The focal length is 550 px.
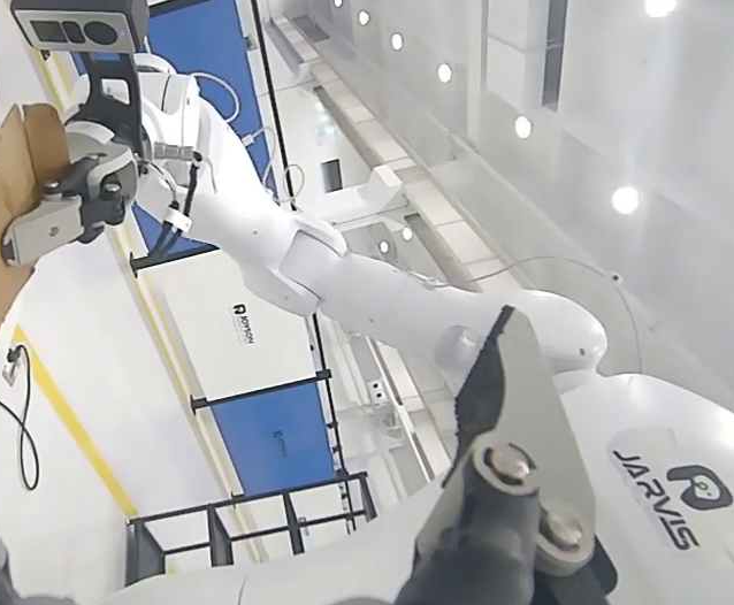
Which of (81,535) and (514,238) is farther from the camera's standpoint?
(514,238)

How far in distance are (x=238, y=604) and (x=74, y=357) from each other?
1.989 meters

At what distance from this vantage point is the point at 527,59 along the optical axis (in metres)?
5.373

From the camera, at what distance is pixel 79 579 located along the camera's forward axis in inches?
68.62

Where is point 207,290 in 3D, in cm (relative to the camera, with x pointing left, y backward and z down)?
(106.8, -367.4, -7.9)

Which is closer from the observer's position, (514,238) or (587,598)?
(587,598)

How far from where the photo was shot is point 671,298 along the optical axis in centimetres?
492.6

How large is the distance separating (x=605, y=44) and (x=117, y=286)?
13.308 feet

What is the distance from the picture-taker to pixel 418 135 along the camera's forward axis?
6936mm

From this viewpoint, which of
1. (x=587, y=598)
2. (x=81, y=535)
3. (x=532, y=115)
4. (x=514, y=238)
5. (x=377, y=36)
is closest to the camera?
(x=587, y=598)

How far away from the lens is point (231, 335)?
381.6cm

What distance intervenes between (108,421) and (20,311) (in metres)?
0.832

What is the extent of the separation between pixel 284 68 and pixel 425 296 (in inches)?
271.56

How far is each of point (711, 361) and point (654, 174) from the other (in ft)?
4.772

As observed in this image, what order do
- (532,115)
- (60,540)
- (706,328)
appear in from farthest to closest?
(532,115), (706,328), (60,540)

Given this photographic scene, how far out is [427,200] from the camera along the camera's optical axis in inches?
260.23

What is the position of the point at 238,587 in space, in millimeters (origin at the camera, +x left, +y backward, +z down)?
(108, -473, 250)

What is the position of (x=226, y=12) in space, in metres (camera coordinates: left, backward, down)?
(0.686, -2.676, -1.489)

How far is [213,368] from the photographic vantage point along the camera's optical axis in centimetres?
387.5

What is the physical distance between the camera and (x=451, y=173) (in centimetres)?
656.0

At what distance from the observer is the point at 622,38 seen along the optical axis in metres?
4.485

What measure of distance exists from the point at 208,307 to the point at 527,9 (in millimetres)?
3841

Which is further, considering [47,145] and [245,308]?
[245,308]
